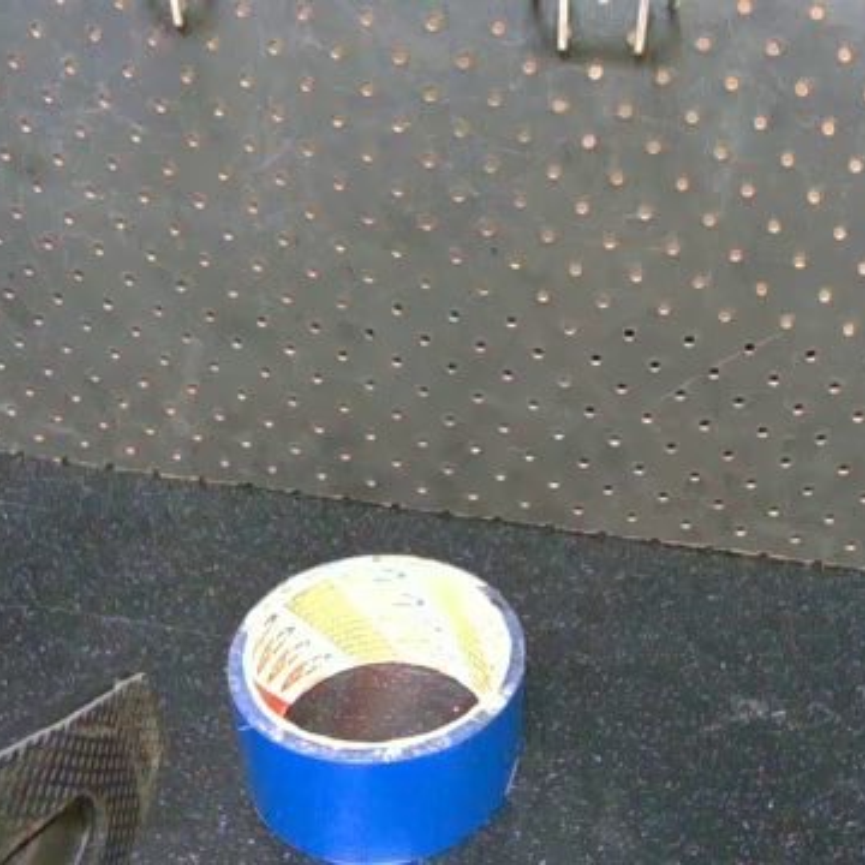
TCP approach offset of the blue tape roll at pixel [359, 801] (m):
0.069
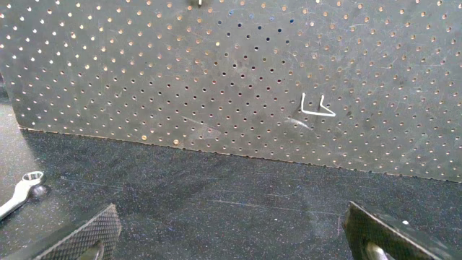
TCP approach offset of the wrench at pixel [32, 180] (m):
0.148
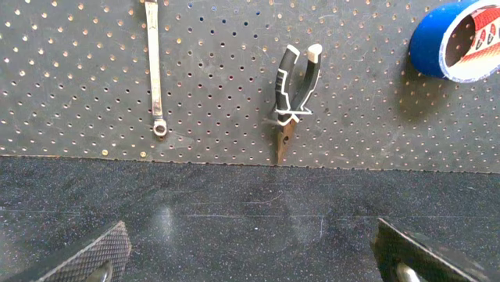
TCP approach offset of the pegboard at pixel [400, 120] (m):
0.299
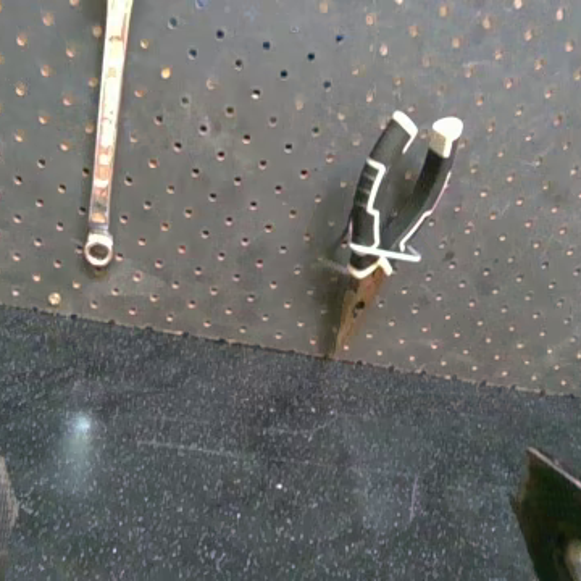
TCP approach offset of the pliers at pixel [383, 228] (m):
0.251
